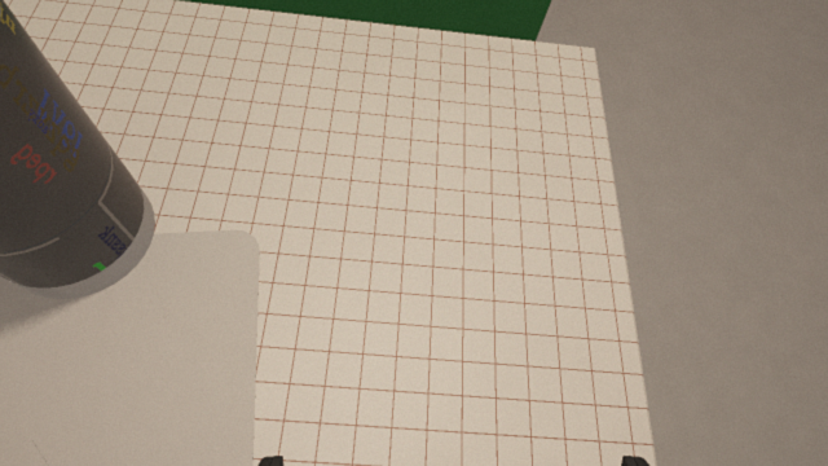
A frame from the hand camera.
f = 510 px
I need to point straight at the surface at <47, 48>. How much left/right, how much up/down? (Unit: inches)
8.7 inches to the left and 3.3 inches up
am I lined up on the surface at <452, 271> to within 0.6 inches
no
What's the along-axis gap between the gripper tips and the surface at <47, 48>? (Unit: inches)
9.2 inches
